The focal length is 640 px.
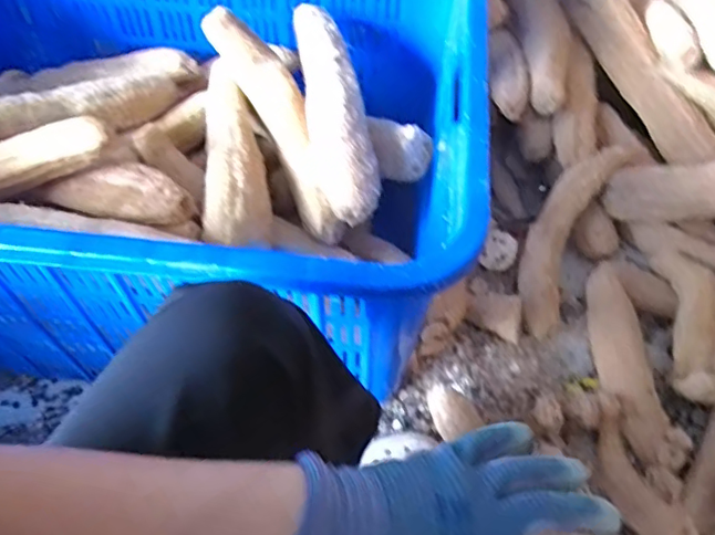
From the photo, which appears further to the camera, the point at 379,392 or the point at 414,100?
the point at 414,100

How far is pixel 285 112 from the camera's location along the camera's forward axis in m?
0.853

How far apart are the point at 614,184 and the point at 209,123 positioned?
0.615m

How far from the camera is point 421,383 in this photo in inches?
34.18

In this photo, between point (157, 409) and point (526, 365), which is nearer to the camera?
point (157, 409)

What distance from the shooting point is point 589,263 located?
1.041 metres

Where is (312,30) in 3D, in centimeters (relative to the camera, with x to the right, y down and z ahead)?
(-5.9, -31.7, 85.2)

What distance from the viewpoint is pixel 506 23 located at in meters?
1.056

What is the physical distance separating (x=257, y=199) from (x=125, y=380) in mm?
400

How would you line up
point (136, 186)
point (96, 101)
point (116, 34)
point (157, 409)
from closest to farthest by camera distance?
point (157, 409) < point (136, 186) < point (96, 101) < point (116, 34)

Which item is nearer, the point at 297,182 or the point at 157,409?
the point at 157,409

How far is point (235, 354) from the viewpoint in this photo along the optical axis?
0.415 meters

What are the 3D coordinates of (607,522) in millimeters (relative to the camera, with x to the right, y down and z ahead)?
(135, 138, 340)

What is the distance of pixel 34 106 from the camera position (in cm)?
82.9

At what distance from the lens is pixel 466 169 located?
1.981 ft

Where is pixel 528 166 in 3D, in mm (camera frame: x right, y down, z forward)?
(311, -184, 1144)

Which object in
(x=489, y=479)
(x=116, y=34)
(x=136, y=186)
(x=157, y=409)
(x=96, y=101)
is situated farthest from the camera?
(x=116, y=34)

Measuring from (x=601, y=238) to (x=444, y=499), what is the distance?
2.610ft

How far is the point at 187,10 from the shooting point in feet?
3.097

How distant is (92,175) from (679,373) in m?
0.816

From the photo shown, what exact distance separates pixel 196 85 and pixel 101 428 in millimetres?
665

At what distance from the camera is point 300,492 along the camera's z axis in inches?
12.02

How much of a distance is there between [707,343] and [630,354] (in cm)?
10.3
